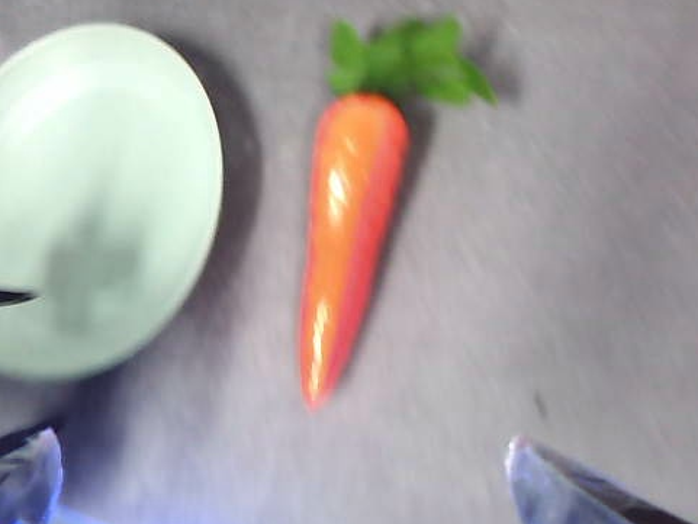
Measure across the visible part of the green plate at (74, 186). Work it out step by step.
Physical size: about 20.3 cm
Opposite edges: (74, 26), (74, 378)
Size in the image = 378 - 26 = 352 px
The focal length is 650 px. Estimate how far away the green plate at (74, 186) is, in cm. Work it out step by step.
Distance = focal length * physical size / size in the image = 650 * 20.3 / 352 = 37.5 cm
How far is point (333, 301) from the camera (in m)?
0.296
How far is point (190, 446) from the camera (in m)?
0.341
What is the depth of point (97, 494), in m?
0.356
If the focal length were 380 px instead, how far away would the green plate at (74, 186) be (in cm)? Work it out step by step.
Distance = focal length * physical size / size in the image = 380 * 20.3 / 352 = 21.9 cm
